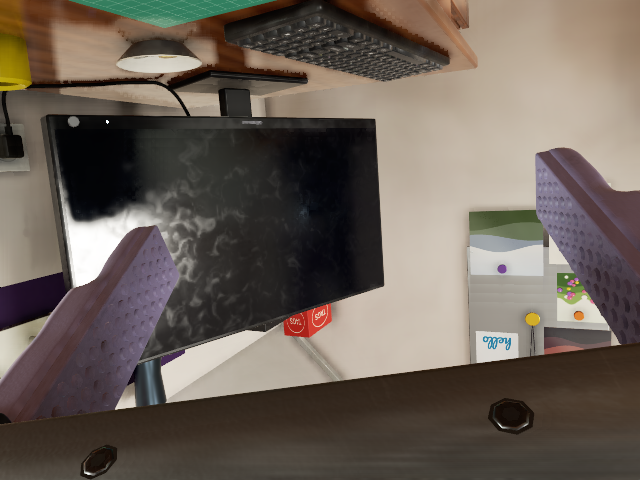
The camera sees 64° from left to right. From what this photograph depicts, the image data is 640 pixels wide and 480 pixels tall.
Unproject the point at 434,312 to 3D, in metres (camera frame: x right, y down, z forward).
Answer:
(0.361, 0.229, 1.607)

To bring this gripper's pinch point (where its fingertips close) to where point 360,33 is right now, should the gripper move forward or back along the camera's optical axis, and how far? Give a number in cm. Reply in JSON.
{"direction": "forward", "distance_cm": 47.4}

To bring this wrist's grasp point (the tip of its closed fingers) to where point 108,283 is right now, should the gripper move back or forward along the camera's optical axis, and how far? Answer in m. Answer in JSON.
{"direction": "back", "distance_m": 0.021}

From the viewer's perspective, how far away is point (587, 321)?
142.2 centimetres

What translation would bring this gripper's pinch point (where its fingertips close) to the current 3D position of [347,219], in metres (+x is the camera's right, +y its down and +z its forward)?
(0.056, -0.040, 0.997)

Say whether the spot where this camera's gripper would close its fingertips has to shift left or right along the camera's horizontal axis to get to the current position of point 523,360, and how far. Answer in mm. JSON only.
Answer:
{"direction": "right", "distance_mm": 19}

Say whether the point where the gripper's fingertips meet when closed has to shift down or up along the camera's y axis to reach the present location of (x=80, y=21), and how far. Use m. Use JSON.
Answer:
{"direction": "up", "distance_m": 0.228}

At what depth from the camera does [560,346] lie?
146.1 centimetres

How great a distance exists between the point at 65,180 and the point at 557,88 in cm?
123.1

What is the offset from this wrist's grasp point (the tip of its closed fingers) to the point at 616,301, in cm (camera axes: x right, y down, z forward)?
(5.1, 1.8, -5.3)

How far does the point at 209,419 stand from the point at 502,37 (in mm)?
1549

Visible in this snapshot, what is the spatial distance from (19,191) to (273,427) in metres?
1.017

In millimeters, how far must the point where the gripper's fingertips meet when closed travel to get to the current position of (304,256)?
919

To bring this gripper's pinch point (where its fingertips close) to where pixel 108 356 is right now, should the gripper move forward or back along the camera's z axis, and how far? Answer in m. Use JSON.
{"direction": "back", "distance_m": 0.032}

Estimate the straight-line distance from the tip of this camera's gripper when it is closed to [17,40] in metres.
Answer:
0.601

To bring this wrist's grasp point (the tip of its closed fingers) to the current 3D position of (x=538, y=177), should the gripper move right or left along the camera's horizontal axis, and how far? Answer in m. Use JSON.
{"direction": "right", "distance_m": 0.052}

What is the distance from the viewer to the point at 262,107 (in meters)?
1.712

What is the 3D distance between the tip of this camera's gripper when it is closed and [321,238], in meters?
0.947

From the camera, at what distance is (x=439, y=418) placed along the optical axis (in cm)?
5.8

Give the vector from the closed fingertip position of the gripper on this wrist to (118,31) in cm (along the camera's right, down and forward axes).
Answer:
(-24.1, -23.7, 44.1)
